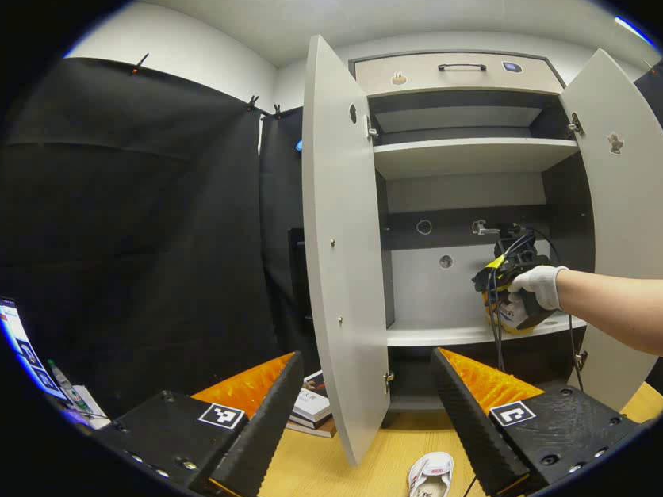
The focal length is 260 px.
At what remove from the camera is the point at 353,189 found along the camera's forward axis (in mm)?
334

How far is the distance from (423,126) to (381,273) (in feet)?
1.555

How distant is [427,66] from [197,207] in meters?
0.795

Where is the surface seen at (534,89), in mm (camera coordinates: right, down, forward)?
(404, -389, 293)

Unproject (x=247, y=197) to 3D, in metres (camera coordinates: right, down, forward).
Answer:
(-0.325, -0.215, 0.915)

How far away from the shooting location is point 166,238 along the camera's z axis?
673 mm

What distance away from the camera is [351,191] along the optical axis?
0.330 meters

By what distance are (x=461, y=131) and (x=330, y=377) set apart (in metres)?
0.719

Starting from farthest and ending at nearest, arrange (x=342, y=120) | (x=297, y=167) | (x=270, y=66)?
(x=270, y=66), (x=297, y=167), (x=342, y=120)

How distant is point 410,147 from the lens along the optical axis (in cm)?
43.5

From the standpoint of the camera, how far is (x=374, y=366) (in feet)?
1.242

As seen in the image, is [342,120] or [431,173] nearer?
[342,120]

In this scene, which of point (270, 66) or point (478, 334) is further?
point (270, 66)

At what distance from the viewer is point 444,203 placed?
634 millimetres

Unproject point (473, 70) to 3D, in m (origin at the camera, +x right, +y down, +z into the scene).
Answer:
(0.274, -0.430, 0.337)

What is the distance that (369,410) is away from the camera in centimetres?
34.3

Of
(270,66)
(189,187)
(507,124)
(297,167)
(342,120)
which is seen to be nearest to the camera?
(342,120)

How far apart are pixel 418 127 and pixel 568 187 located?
0.434 meters

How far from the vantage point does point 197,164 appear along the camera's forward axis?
2.425ft

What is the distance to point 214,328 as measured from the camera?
776mm

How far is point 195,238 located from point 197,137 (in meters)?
0.393

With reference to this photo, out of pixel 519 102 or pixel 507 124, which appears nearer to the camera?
pixel 519 102

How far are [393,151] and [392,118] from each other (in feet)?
0.583
